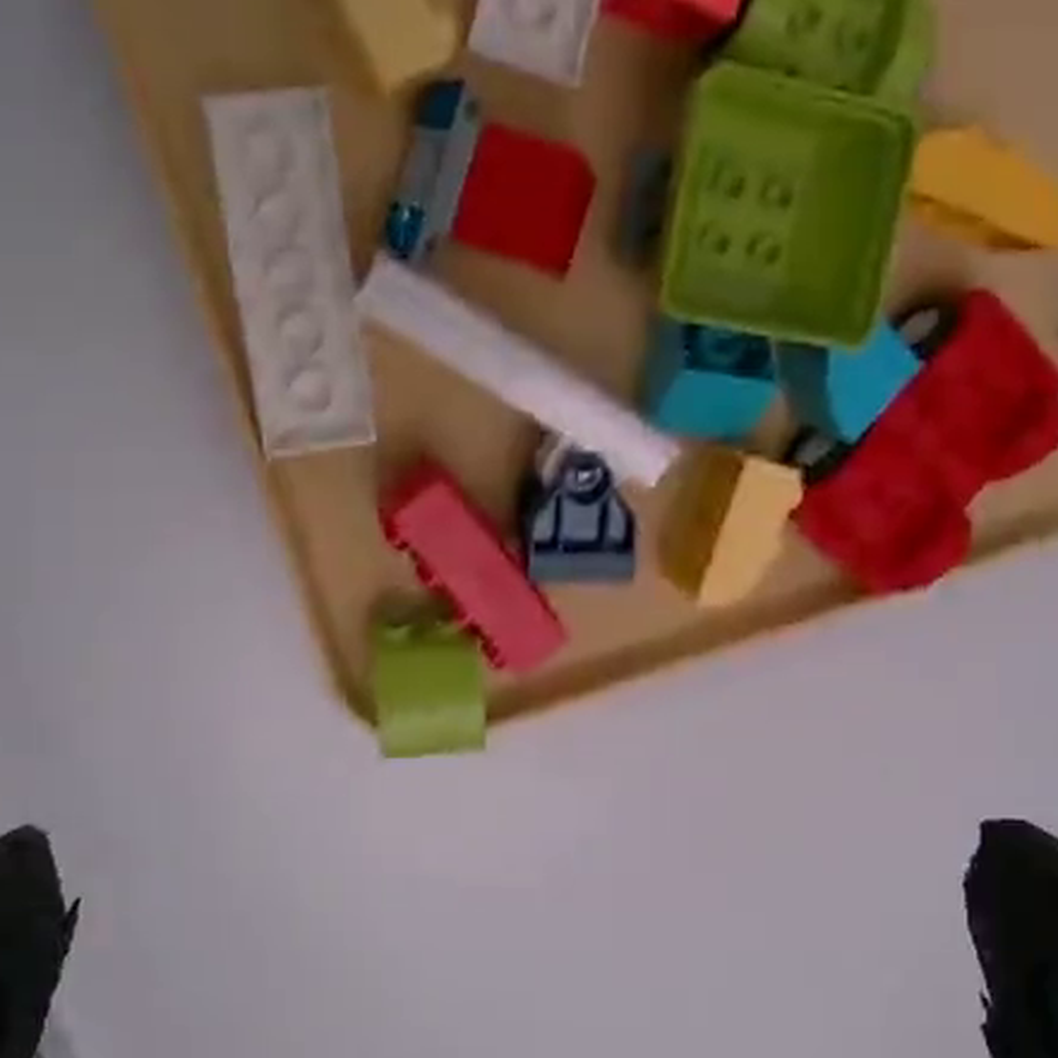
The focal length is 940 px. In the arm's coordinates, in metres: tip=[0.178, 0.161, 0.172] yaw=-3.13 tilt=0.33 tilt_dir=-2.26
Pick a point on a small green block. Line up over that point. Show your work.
Small green block: pixel (428, 689)
Where the gripper would land: (382, 529)
Error right in the picture ≈ 0.011 m
Error up in the picture ≈ -0.048 m
Picture right, in the arm's axes = (cos(yaw), sin(yaw)) = (cos(-3.13), sin(-3.13)) = (-1.000, -0.012)
Picture up, in the arm's axes = (-sin(yaw), cos(yaw)) = (0.012, -1.000)
Move = error right · picture right + error up · picture up = 0.011 · (-1.000, -0.012) + (-0.048) · (0.012, -1.000) = (-0.012, 0.048) m
Target = tip + move = (0.178, 0.161) + (-0.012, 0.048) = (0.166, 0.209) m
Length of the move = √((-0.012)² + 0.048²) = 0.049 m
Lined up to begin with (within 0.02 m)? 0.049 ≥ 0.02, so no
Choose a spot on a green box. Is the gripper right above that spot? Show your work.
Green box: pixel (783, 250)
Where the gripper would land: (382, 529)
Error right in the picture ≈ 0.113 m
Error up in the picture ≈ 0.078 m
Picture right, in the arm's axes = (cos(yaw), sin(yaw)) = (cos(-3.13), sin(-3.13)) = (-1.000, -0.012)
Picture up, in the arm's axes = (-sin(yaw), cos(yaw)) = (0.012, -1.000)
Move = error right · picture right + error up · picture up = 0.113 · (-1.000, -0.012) + 0.078 · (0.012, -1.000) = (-0.112, -0.079) m
Target = tip + move = (0.178, 0.161) + (-0.112, -0.079) = (0.066, 0.082) m
Length of the move = √((-0.112)² + (-0.079)²) = 0.137 m
Lined up (within 0.02 m)? 0.137 ≥ 0.02, so no
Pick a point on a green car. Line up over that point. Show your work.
Green car: pixel (838, 10)
Where the gripper would land: (382, 529)
Error right in the picture ≈ 0.128 m
Error up in the picture ≈ 0.142 m
Picture right, in the arm's axes = (cos(yaw), sin(yaw)) = (cos(-3.13), sin(-3.13)) = (-1.000, -0.012)
Picture up, in the arm's axes = (-sin(yaw), cos(yaw)) = (0.012, -1.000)
Move = error right · picture right + error up · picture up = 0.128 · (-1.000, -0.012) + 0.142 · (0.012, -1.000) = (-0.126, -0.144) m
Target = tip + move = (0.178, 0.161) + (-0.126, -0.144) = (0.052, 0.017) m
Length of the move = √((-0.126)² + (-0.144)²) = 0.191 m
Lined up to begin with (within 0.02 m)? 0.191 ≥ 0.02, so no
